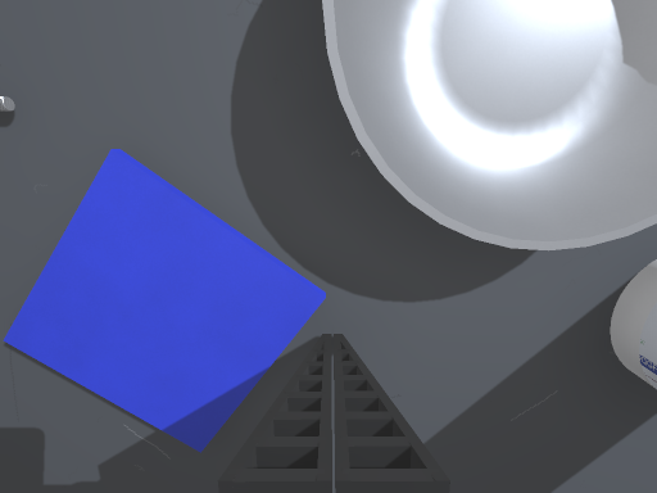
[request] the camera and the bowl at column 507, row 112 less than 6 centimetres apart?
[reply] No
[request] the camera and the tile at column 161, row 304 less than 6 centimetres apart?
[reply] No
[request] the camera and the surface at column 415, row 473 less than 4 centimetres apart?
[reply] No
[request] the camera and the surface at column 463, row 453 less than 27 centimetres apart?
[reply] Yes
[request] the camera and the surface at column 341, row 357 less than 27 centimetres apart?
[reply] Yes
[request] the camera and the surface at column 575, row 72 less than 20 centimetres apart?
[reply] Yes
